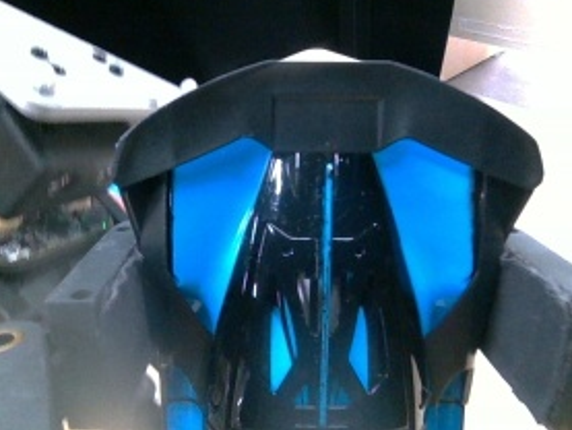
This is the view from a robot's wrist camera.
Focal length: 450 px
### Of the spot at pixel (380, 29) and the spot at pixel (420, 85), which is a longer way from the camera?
The spot at pixel (380, 29).

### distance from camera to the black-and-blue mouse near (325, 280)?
0.07 m.

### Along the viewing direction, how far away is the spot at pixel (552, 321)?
0.07 m.

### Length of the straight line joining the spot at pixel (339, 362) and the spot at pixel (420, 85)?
0.05 m.

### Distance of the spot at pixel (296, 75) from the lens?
0.06 m.

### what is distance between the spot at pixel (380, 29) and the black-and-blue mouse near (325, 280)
1.46 m.

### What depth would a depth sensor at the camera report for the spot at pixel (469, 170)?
0.07 m.

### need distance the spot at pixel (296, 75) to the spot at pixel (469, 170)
0.03 m.

